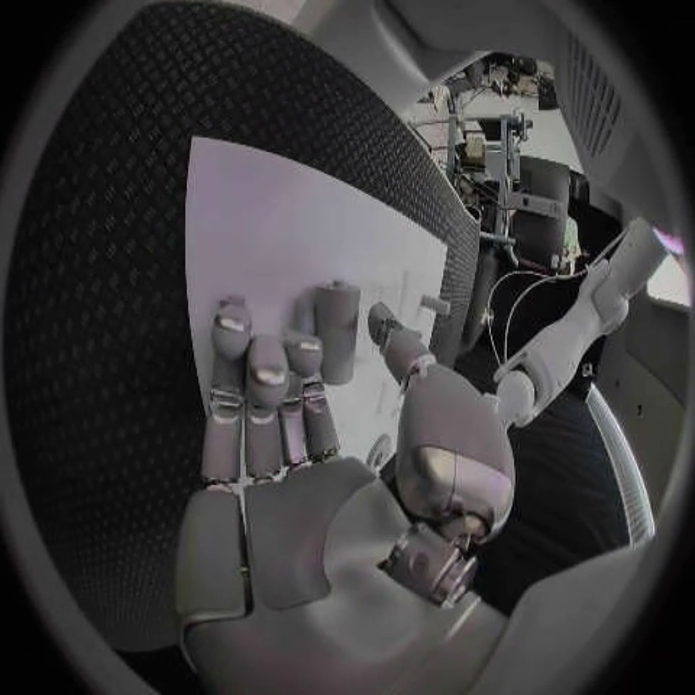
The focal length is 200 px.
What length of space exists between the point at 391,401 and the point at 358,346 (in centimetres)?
14.1

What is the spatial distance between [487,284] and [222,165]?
154.6 cm

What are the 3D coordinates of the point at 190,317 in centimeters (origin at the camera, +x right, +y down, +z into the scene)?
(-8.9, -1.3, 9.2)

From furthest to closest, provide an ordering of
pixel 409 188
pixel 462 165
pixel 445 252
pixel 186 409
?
pixel 462 165
pixel 445 252
pixel 409 188
pixel 186 409

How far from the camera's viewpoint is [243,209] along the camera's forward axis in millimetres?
96

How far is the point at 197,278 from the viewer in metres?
0.089

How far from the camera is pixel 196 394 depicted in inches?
4.14

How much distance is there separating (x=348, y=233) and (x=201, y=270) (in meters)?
0.115

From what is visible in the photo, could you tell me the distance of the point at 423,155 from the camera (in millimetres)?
203

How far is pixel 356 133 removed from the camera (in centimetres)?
13.0

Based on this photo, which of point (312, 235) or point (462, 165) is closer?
point (312, 235)

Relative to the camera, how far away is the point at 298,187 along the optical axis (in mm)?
115

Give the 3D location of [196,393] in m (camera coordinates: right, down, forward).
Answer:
(-0.097, 0.025, 0.105)

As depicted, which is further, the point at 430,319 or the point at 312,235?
the point at 430,319

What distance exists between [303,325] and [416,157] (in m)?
0.222

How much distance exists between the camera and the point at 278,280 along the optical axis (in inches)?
4.98

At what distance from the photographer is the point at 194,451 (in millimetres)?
110

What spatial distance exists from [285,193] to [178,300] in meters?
0.086

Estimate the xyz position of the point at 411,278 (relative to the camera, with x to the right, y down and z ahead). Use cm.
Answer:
(9.0, -7.2, 24.4)

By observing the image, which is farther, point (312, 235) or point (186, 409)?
point (312, 235)

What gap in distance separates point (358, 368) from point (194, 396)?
16.1 centimetres

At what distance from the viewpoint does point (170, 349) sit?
88 millimetres

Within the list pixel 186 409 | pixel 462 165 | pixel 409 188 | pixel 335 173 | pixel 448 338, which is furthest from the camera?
pixel 462 165
